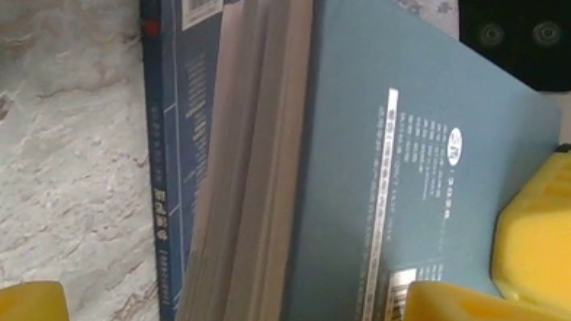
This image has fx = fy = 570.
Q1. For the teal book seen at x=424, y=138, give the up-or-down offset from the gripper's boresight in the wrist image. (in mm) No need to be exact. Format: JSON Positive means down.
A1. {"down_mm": -24}

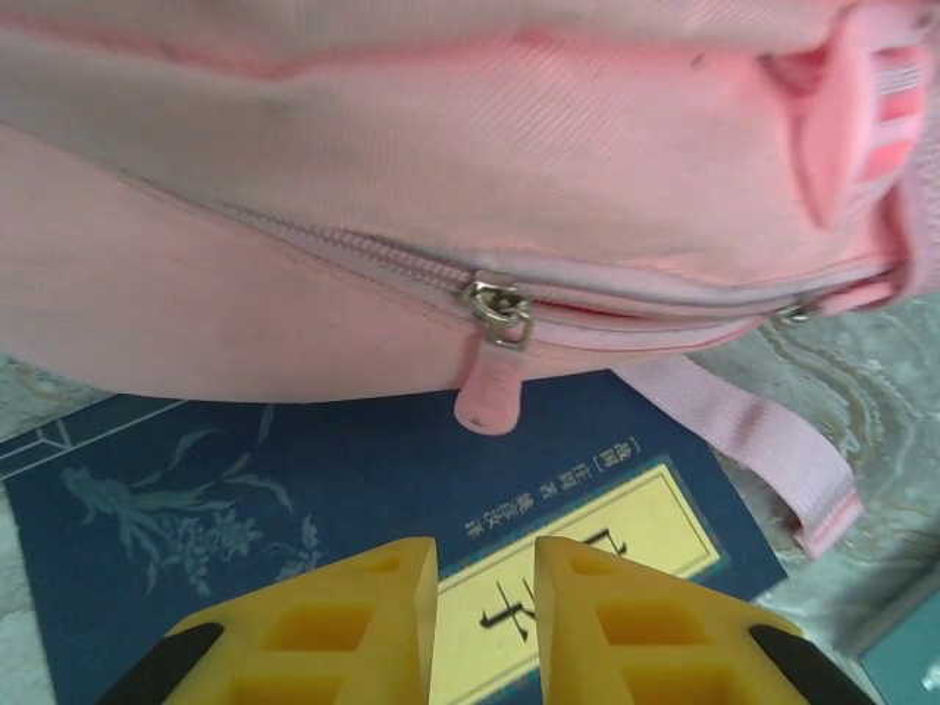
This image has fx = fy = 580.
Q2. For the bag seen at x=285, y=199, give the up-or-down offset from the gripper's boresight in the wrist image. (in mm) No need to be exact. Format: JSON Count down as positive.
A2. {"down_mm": -53}

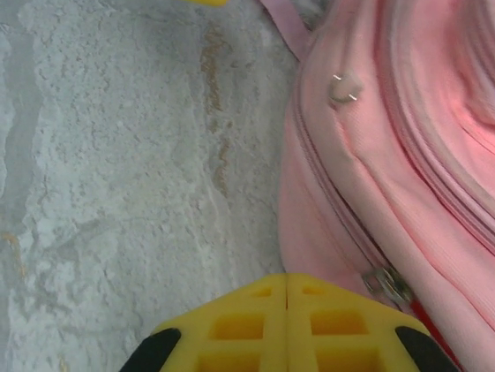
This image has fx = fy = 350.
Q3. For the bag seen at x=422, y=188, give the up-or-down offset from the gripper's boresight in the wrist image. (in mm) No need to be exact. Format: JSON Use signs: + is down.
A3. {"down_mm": -16}

